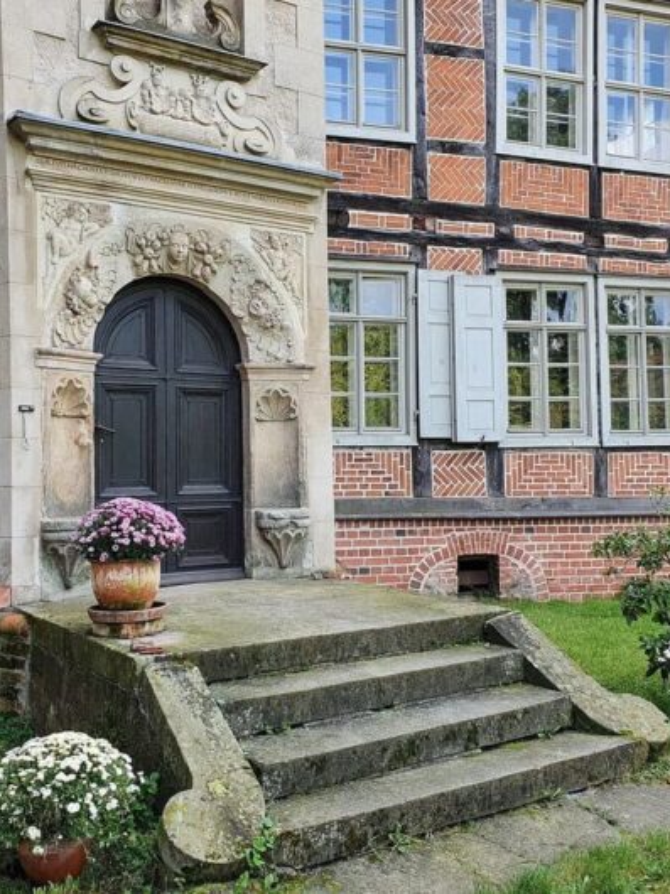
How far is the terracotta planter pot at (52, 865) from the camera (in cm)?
365.8
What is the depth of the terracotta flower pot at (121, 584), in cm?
491.8
